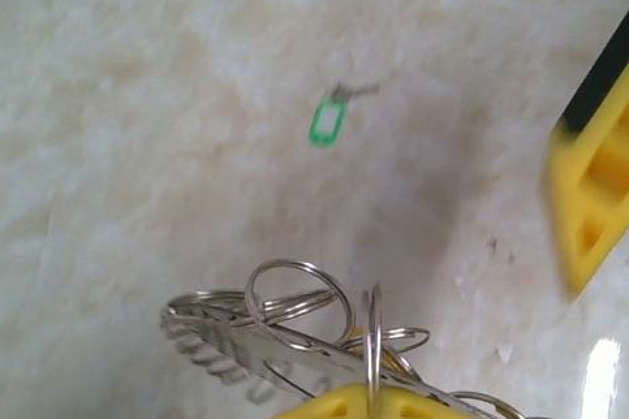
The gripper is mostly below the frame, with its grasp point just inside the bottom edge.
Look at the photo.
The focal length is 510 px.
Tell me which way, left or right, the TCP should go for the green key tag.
Pretty sure it's left.
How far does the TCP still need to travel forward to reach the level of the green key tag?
Something like 36.3cm.
